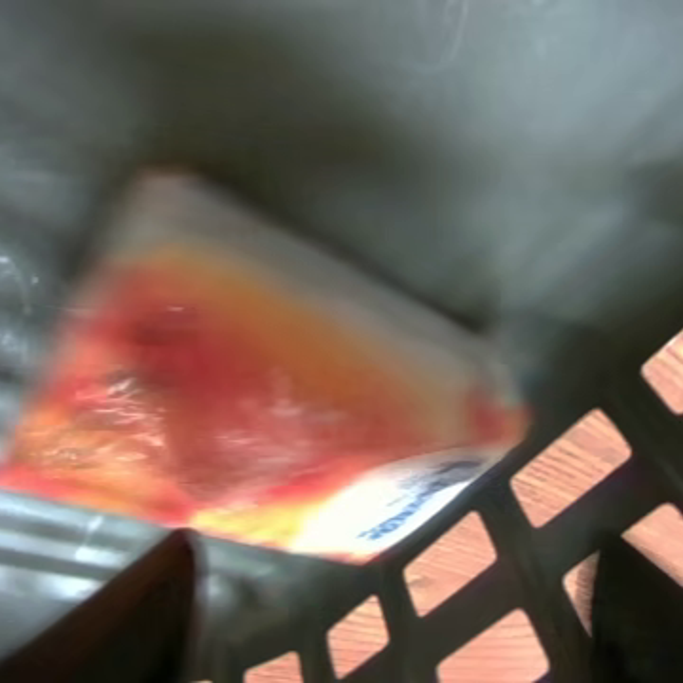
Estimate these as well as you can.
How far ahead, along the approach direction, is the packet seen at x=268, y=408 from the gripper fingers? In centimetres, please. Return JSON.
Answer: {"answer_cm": 1.7}
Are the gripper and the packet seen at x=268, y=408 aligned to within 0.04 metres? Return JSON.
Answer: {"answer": true}
